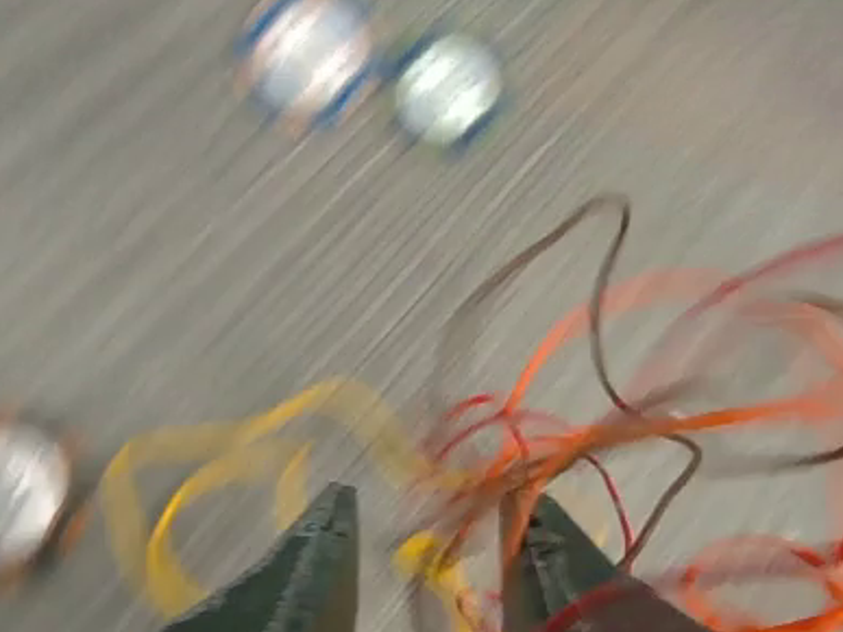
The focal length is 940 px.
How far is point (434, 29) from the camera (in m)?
0.29
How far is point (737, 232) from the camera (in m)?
0.34
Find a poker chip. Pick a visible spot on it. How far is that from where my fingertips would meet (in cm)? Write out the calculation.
Where the fingertips would meet: pixel (439, 509), depth ≈ 14.9 cm
Poker chip: pixel (449, 73), depth ≈ 29.2 cm
Ahead = object depth − fingertip depth = 29.2 − 14.9 = 14.3 cm
Right of the fingertips ≈ 0.0 cm
Down from the fingertips ≈ -11.8 cm
Straight-line distance = √(ahead² + right² + down²) = √(14.3² + 0.0² + (-11.8)²) = 18.5 cm
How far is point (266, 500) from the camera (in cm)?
25.1
